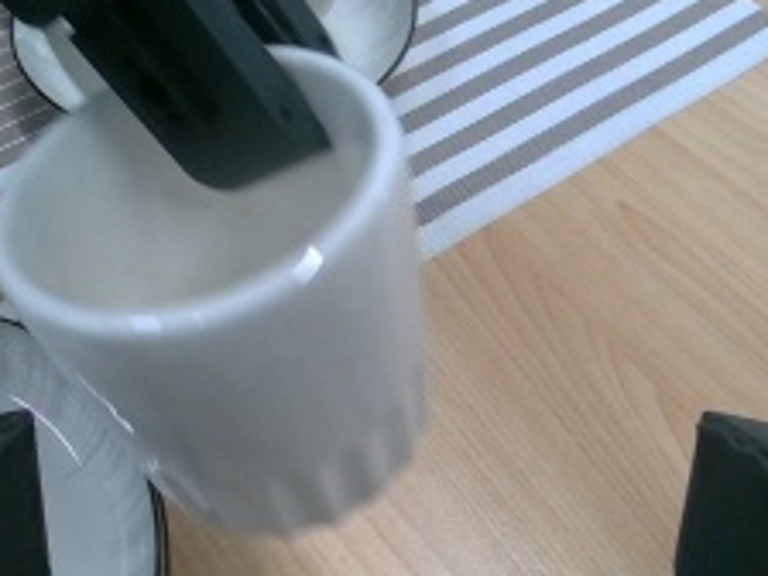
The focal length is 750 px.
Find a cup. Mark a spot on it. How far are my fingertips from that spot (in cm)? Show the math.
Where the fingertips would meet: pixel (351, 446), depth ≈ 11.2 cm
Cup: pixel (238, 317), depth ≈ 9.2 cm
Forward = object depth − fingertip depth = 9.2 − 11.2 = -2.0 cm
Right of the fingertips ≈ -1.6 cm
Down from the fingertips ≈ -1.7 cm
Total distance = √(forward² + right² + down²) = √((-2.0)² + (-1.6)² + (-1.7)²) = 3.1 cm
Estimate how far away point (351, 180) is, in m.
0.125
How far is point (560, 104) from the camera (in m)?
0.336
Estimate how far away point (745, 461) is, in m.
0.082
